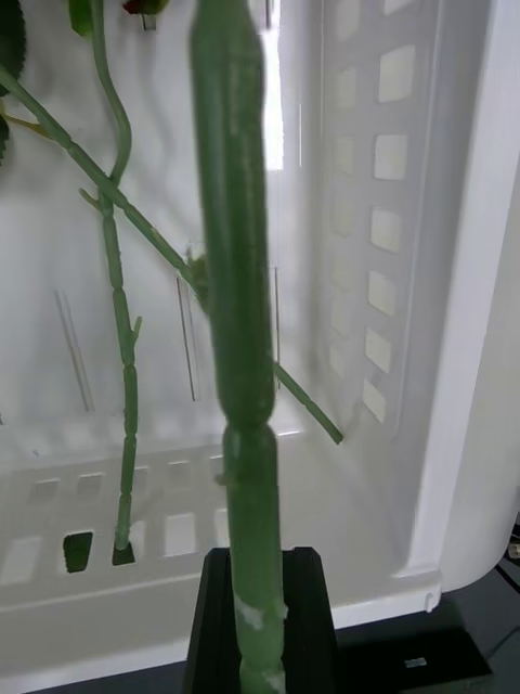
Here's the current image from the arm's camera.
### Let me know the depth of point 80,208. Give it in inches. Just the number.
8

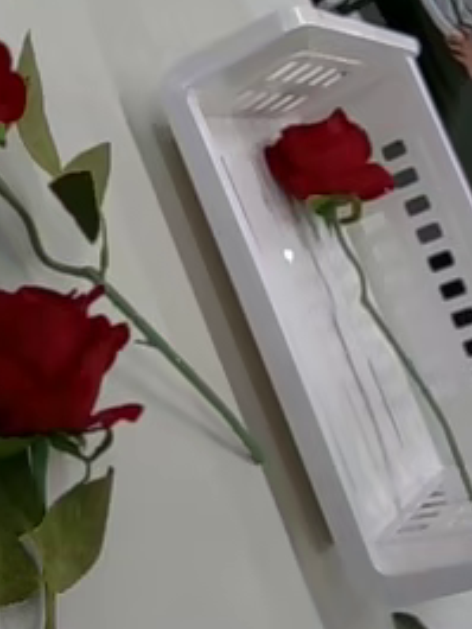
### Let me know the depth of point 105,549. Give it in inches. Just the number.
18

